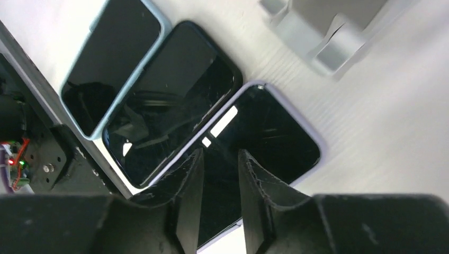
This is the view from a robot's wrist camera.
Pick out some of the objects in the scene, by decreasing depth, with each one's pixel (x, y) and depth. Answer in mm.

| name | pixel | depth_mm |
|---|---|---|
| black smartphone | [126, 34] | 203 |
| black smartphone | [189, 78] | 182 |
| black smartphone | [258, 119] | 165 |
| gray plastic phone stand | [331, 36] | 134 |

